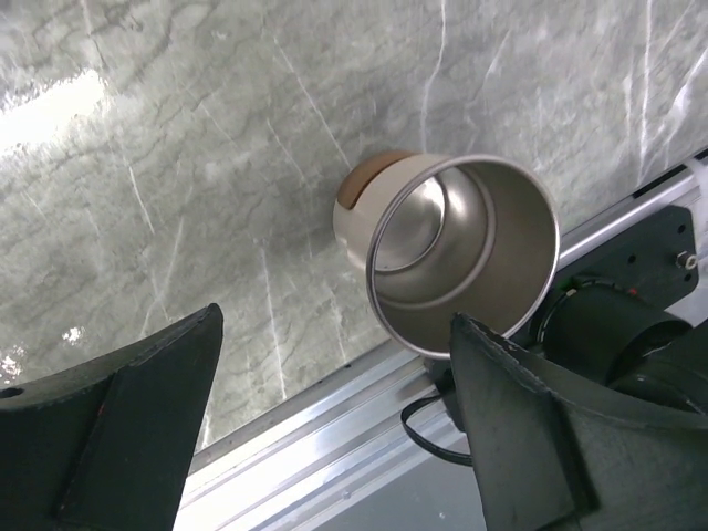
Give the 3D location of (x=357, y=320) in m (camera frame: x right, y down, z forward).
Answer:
(0.003, 0.030, 0.248)

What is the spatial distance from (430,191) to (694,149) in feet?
0.607

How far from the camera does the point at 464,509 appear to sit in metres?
0.324

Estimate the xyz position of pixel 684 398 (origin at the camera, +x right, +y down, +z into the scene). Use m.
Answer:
(0.125, 0.049, 0.161)

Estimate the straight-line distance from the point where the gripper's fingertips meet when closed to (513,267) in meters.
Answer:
0.086

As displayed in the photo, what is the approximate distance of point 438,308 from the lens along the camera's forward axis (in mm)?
206

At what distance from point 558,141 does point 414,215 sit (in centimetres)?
9.5

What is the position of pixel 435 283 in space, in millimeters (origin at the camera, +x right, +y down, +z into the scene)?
(43, 8, 223)

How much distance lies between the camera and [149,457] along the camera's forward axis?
0.323 feet

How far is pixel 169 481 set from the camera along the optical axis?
10.9 cm

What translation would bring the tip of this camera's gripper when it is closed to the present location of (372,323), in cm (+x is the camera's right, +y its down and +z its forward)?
(1.7, 1.4, 10.2)

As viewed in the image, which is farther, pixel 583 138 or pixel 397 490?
pixel 397 490

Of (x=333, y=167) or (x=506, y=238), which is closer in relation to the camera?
(x=506, y=238)

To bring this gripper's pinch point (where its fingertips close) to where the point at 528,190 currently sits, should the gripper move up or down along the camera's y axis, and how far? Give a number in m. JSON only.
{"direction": "up", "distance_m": 0.046}

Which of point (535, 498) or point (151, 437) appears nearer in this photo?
point (535, 498)

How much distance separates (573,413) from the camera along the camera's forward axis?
0.067 meters

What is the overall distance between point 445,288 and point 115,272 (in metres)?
0.160

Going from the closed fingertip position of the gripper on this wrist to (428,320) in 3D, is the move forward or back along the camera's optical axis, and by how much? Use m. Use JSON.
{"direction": "forward", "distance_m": 0.047}

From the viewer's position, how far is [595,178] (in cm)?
26.1

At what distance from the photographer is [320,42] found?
19.6 centimetres

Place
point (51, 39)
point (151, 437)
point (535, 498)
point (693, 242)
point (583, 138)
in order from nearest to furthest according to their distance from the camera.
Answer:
point (535, 498) < point (151, 437) < point (51, 39) < point (583, 138) < point (693, 242)

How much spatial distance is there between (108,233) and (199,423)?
0.113m

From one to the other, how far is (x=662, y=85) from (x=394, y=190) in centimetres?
20.8

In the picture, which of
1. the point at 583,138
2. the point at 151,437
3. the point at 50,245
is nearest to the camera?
the point at 151,437

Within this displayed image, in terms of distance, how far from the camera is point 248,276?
0.222 m

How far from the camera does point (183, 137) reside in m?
0.193

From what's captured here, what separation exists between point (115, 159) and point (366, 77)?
0.120 metres
